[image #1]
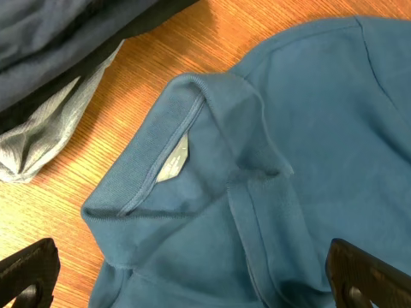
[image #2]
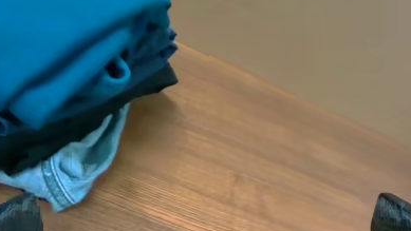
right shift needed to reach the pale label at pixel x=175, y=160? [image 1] Nope
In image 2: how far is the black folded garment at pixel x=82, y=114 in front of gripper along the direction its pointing 0.162 m
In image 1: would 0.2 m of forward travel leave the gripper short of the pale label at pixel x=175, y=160 Nope
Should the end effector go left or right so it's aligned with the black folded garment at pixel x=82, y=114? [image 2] Left
